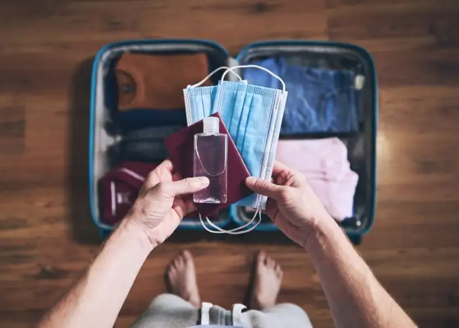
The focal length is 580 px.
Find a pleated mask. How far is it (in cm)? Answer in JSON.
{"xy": [242, 124], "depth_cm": 92.6}
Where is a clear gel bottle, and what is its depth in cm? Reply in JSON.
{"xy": [211, 162], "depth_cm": 90.3}
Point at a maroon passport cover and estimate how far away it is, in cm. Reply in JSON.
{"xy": [185, 164], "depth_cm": 91.7}
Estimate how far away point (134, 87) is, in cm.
114.1
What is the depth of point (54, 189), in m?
1.278
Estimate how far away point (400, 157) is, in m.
1.263
